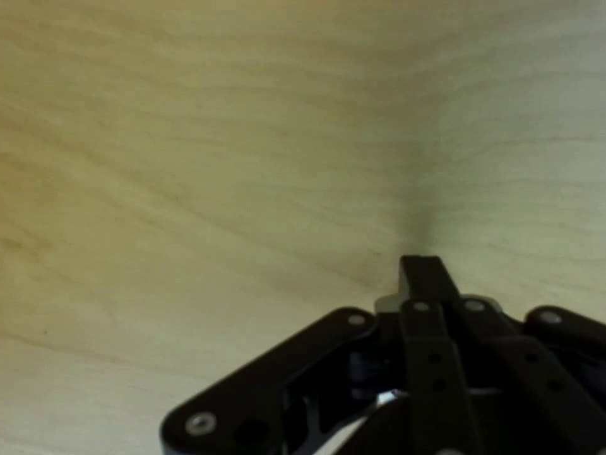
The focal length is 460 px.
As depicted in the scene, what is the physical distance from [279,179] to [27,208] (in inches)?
3.43

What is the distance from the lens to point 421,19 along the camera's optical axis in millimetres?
142

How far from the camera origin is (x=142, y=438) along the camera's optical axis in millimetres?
206

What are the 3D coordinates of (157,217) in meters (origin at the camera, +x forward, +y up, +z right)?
(0.168, 0.004, -0.051)

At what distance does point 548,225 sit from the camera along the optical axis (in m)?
0.167

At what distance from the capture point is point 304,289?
0.179 m

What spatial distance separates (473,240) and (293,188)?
7.0 cm

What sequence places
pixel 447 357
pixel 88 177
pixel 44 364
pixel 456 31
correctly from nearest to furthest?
pixel 447 357 → pixel 456 31 → pixel 88 177 → pixel 44 364

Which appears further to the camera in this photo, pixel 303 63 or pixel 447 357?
pixel 303 63

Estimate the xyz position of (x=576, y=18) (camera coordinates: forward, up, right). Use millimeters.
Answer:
(140, 66, 86)

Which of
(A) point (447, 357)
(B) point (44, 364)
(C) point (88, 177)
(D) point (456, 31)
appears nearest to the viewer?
(A) point (447, 357)

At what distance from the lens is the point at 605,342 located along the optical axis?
0.342ft

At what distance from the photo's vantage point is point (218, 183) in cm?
16.3

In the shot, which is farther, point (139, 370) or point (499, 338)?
point (139, 370)

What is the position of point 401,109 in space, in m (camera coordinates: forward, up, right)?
(0.152, 0.039, 0.033)

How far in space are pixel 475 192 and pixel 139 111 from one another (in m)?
0.117

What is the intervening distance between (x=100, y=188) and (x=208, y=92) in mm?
51

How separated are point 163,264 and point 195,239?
1.6cm

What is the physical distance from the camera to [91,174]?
16.3 cm

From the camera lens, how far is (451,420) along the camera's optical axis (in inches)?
2.97

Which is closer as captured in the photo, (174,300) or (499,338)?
(499,338)

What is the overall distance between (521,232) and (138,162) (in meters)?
0.139

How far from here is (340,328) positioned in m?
0.115
